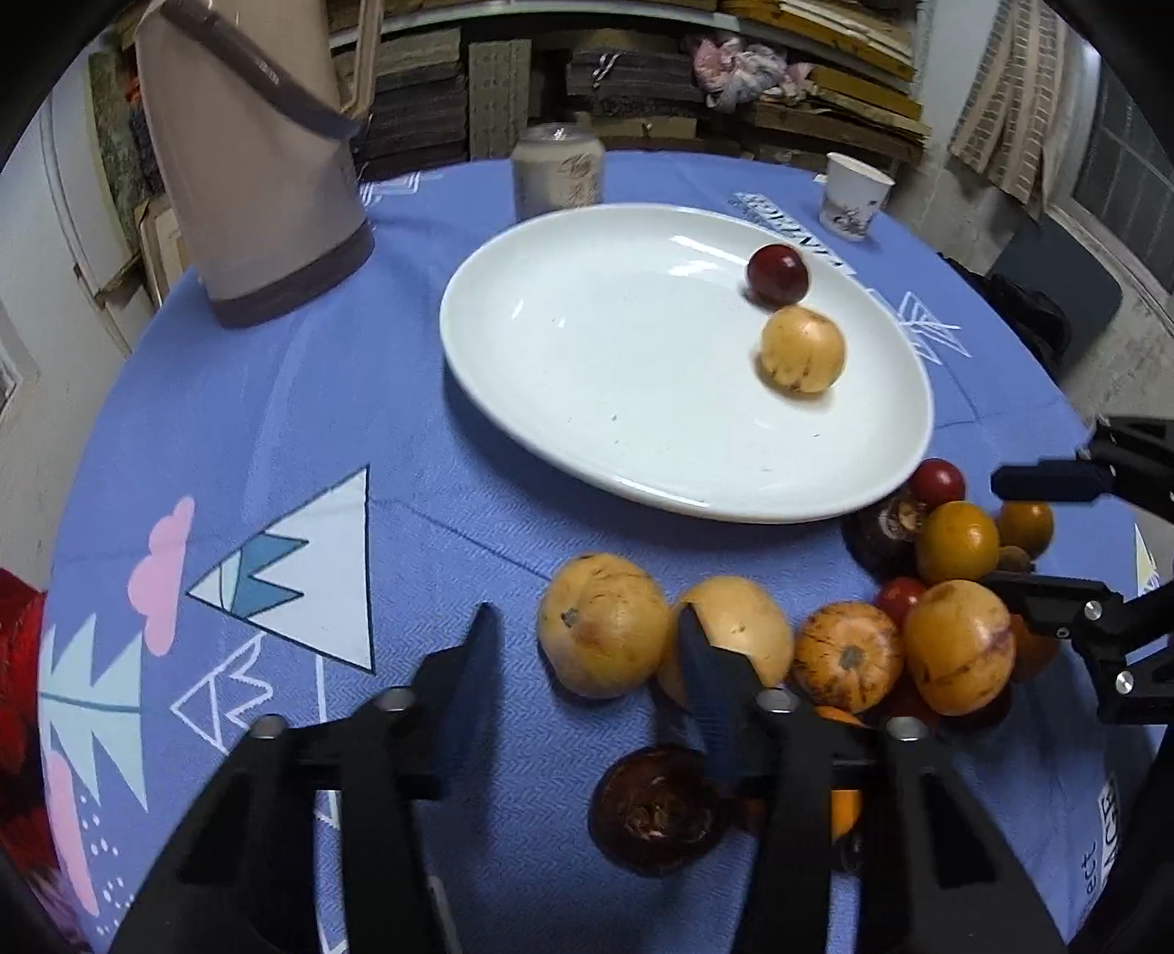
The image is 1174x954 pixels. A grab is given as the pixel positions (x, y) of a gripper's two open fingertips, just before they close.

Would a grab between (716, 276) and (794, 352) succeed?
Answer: No

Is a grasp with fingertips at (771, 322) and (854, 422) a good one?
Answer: Yes

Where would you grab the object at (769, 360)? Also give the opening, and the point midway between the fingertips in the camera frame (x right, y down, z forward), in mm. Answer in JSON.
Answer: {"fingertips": [[735, 321], [861, 415]], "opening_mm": 84, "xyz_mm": [108, -69, 207]}

